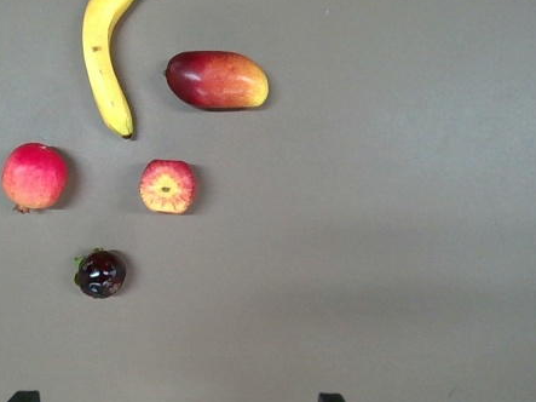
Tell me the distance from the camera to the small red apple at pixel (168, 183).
543 mm
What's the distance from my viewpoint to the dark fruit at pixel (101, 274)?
575 mm
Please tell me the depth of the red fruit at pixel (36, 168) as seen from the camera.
542 mm
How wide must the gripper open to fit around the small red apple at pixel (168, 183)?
66 mm
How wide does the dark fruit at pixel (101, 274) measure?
61 mm
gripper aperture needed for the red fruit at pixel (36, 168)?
74 mm
